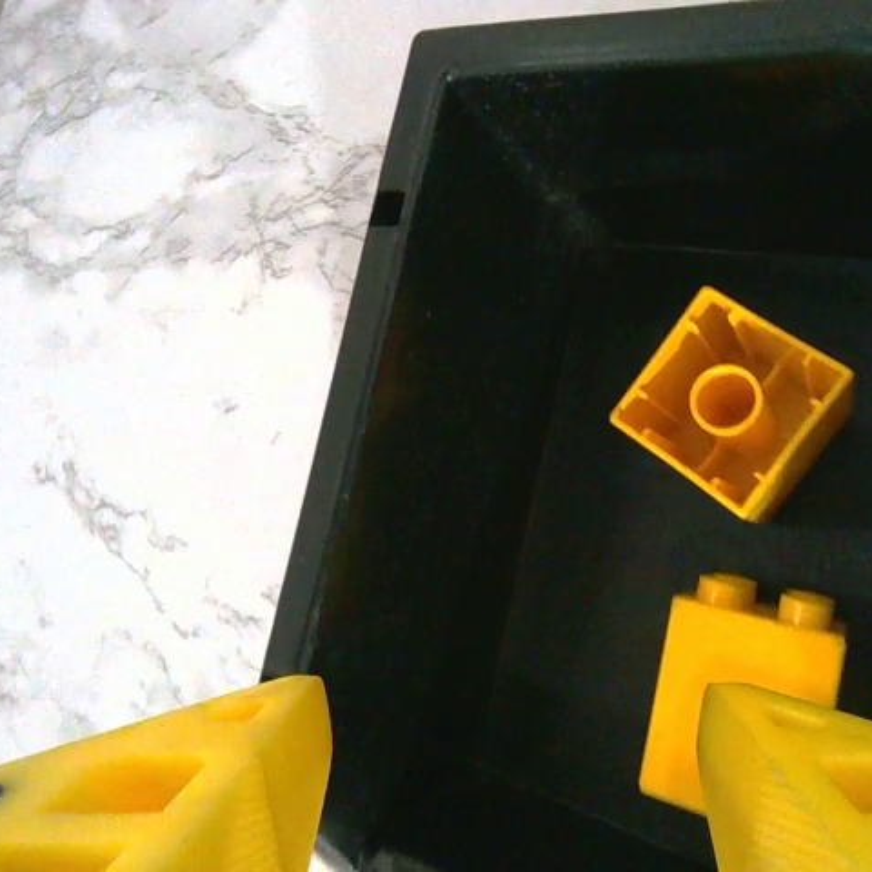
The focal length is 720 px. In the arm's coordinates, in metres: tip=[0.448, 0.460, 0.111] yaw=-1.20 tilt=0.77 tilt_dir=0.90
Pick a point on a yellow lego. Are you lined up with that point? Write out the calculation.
Yellow lego: pixel (738, 404)
Going straight down, the gripper lands at: (638, 676)
Error right in the image ≈ 0.023 m
Error up in the image ≈ 0.052 m
Image right, in the arm's axes = (cos(yaw), sin(yaw)) = (cos(-1.20), sin(-1.20)) = (0.362, -0.932)
Image up, in the arm's axes = (-sin(yaw), cos(yaw)) = (0.932, 0.362)
Move = error right · image right + error up · image up = 0.023 · (0.362, -0.932) + 0.052 · (0.932, 0.362) = (0.057, -0.003) m
Goal = tip + move = (0.448, 0.460) + (0.057, -0.003) = (0.505, 0.457) m
Distance to move = √(0.057² + (-0.003)²) = 0.057 m
Lined up (within 0.02 m)? 0.057 ≥ 0.02, so no
